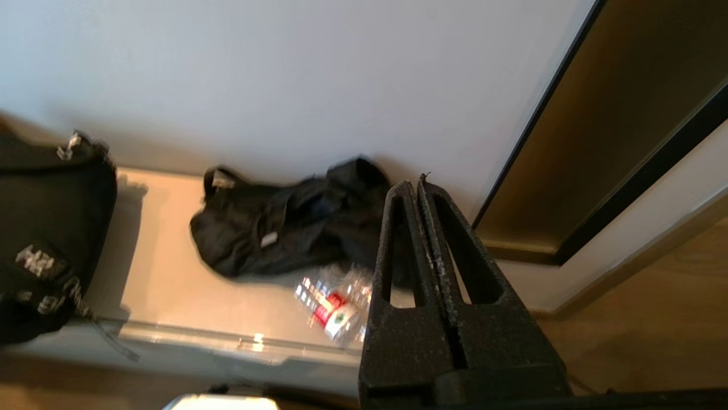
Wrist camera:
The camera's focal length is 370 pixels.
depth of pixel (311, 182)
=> 0.766 meters.
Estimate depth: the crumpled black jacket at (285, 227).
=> Roughly 0.690 meters.
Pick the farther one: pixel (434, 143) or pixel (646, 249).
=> Looks like pixel (646, 249).
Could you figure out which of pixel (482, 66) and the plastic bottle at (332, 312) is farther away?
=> The plastic bottle at (332, 312) is more distant.
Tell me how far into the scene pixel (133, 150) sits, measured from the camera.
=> Looks like 0.812 meters.
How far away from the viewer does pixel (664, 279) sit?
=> I'd say 1.718 meters.
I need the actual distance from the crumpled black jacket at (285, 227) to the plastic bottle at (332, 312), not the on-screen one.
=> I get 0.181 meters.
